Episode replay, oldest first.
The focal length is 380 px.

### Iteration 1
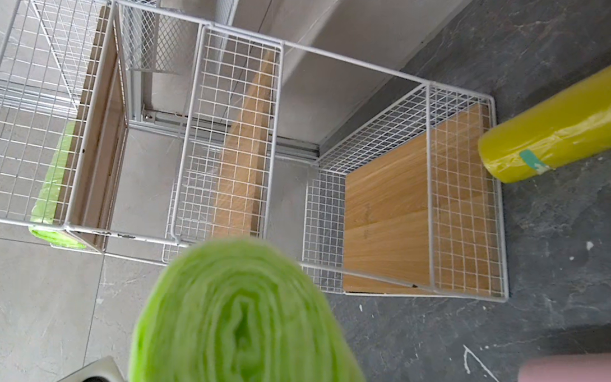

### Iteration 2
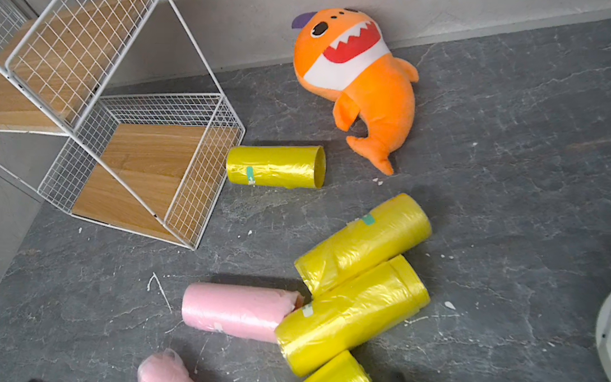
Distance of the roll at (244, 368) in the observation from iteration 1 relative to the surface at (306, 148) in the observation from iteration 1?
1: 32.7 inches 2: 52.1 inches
1
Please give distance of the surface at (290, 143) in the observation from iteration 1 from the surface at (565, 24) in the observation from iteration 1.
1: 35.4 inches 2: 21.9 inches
2
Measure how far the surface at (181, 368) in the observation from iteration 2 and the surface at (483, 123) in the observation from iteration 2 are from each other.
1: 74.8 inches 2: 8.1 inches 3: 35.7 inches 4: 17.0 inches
4
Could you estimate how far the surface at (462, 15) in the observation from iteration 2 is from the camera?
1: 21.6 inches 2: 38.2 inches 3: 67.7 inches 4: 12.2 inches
1
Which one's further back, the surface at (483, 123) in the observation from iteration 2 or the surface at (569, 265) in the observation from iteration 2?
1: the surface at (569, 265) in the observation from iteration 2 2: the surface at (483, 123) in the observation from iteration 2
2
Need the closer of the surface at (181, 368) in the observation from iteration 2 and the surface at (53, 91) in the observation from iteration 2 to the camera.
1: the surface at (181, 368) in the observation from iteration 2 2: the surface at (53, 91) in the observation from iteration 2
2
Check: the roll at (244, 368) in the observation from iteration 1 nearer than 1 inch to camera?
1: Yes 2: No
2
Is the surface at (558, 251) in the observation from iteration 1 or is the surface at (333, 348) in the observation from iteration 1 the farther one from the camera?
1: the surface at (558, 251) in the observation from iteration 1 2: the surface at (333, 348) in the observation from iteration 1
1
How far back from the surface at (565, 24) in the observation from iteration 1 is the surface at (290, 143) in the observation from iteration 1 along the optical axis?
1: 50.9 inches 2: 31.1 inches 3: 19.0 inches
3
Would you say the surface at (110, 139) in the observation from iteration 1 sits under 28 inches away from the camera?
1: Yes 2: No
1
